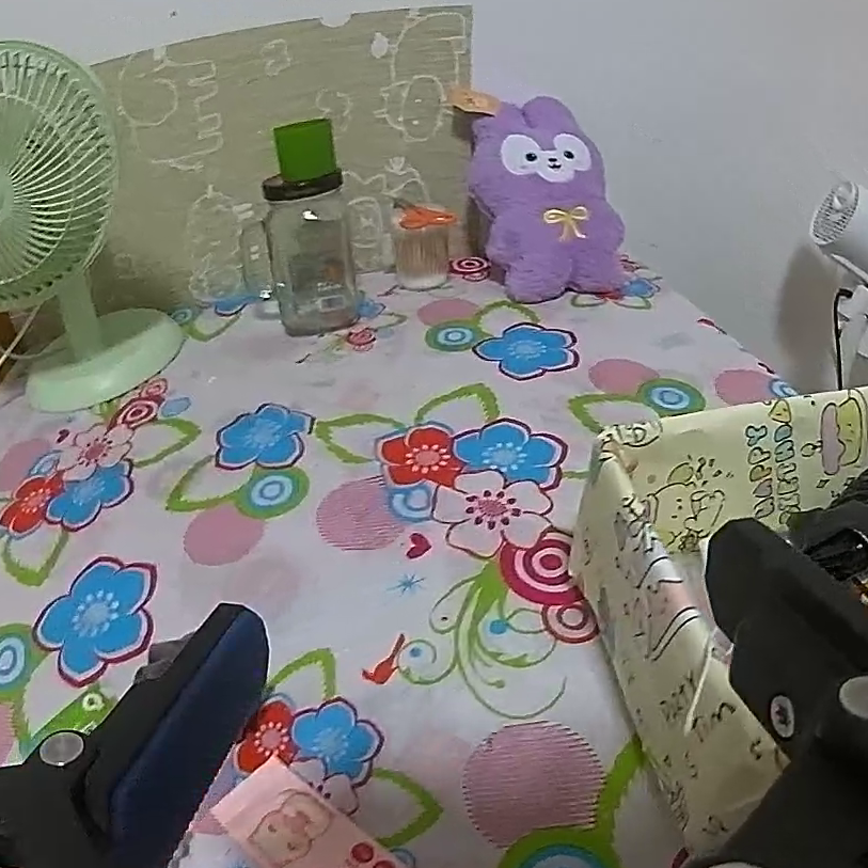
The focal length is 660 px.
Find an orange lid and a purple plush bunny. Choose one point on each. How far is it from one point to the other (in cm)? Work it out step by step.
Orange lid: at (435, 217), depth ~ 60.1 cm
Purple plush bunny: at (549, 202), depth ~ 59.8 cm
Difference in the image plane ~ 10.9 cm
Depth difference = 60.1 - 59.8 = 0.3 cm
Total distance = sqrt(difference in the image plane**2 + depth difference**2) = sqrt(10.9**2 + 0.3**2) = 10.9 cm
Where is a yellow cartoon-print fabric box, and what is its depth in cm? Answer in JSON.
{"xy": [640, 533], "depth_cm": 22.2}
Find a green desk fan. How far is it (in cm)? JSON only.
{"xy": [4, 212], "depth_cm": 34.3}
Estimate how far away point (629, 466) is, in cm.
27.2
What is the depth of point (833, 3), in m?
0.675
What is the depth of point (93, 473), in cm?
40.7
